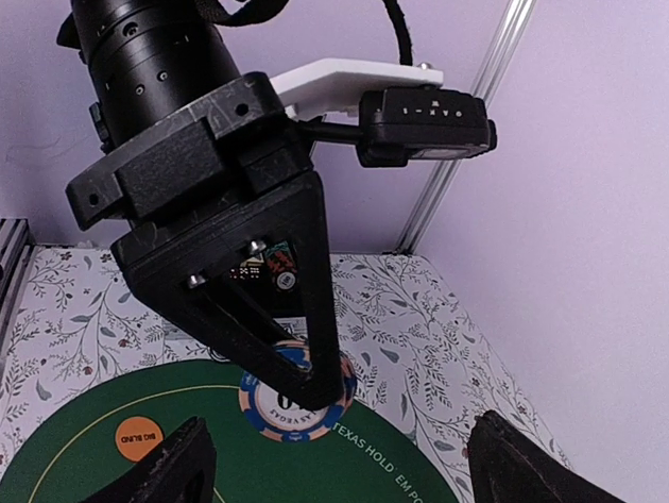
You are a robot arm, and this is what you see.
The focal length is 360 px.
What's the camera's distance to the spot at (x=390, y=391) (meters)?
The depth is 0.438 m.
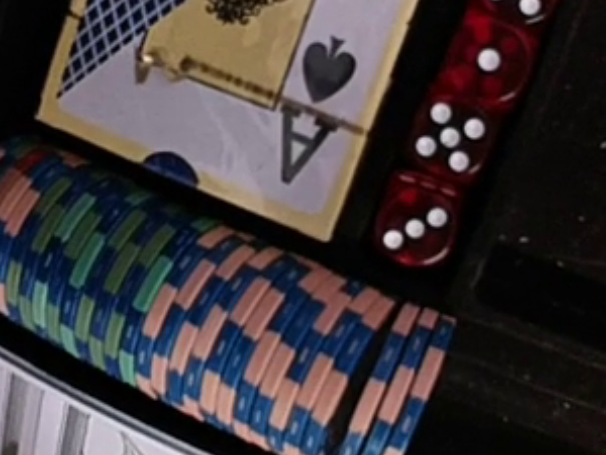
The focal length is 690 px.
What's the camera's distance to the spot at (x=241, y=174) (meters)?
The depth is 0.127 m.
